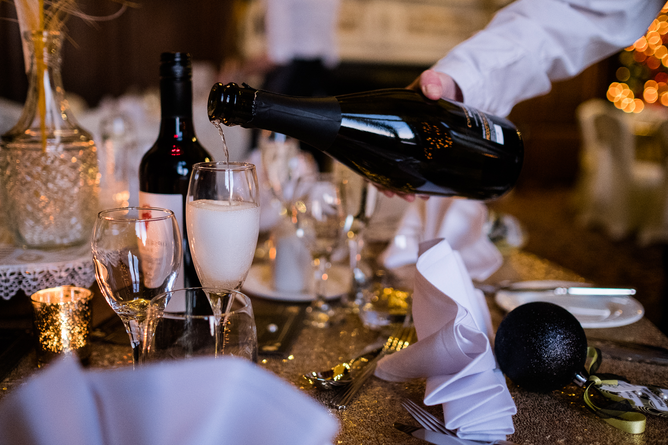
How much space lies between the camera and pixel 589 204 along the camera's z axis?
5.09m

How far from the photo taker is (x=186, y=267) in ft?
2.30

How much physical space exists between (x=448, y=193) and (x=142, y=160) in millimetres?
474

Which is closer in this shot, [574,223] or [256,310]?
[256,310]

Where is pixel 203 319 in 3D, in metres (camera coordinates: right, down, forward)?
(-0.13, 0.10, 0.51)

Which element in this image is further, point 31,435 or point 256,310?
point 256,310

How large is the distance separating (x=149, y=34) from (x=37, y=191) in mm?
4903

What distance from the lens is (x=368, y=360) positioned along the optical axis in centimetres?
68

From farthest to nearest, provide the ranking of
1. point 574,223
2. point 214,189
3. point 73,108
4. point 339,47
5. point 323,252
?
point 339,47, point 574,223, point 73,108, point 323,252, point 214,189

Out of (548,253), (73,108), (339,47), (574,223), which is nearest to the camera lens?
(73,108)

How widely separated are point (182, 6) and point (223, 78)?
2.37 m

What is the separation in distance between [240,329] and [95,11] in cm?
513

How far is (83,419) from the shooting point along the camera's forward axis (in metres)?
0.32

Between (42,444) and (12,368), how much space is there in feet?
1.32

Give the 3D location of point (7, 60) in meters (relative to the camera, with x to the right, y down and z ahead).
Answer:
(-2.84, -1.40, 4.41)

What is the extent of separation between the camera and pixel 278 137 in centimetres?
147

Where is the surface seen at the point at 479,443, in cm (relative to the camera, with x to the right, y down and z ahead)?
(14, 22, 50)

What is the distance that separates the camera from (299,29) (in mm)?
3551

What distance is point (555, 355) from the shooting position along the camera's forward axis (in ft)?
1.90

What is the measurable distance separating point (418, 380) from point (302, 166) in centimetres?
85

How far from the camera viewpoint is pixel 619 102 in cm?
685

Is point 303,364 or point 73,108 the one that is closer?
point 303,364

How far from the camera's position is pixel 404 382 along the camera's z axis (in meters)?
0.64
